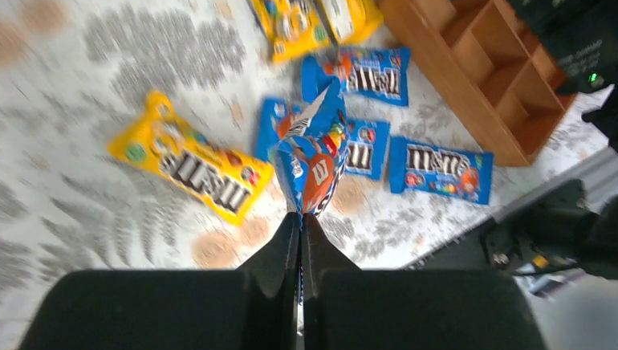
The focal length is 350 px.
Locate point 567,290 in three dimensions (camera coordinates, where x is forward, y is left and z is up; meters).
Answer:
(0.505, -0.381, -0.169)

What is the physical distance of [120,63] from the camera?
0.29 metres

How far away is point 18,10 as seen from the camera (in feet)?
0.86

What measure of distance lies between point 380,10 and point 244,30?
0.486 ft

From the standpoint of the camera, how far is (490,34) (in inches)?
15.69

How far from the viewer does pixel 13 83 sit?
0.861 feet

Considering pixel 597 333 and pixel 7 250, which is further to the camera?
pixel 597 333

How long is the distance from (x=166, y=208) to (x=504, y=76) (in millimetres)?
396

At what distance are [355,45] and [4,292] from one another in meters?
0.38

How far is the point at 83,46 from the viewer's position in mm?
278

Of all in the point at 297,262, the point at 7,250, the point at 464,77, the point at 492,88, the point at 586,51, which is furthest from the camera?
the point at 492,88

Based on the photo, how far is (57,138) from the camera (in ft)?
0.90

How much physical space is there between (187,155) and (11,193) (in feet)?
0.45

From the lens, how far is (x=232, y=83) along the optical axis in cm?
32.2

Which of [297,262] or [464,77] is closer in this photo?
[297,262]

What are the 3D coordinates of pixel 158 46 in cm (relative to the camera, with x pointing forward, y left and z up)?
(29.8, 13.1, 11.2)

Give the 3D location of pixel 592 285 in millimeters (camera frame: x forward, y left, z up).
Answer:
(526, -435, -169)

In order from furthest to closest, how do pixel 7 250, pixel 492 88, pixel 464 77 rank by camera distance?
pixel 492 88 > pixel 464 77 > pixel 7 250

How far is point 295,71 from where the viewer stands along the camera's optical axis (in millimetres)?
344

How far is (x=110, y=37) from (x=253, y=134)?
14.4cm

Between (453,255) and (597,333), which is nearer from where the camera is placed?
(453,255)

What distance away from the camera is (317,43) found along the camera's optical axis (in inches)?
13.06

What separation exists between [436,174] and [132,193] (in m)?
0.31
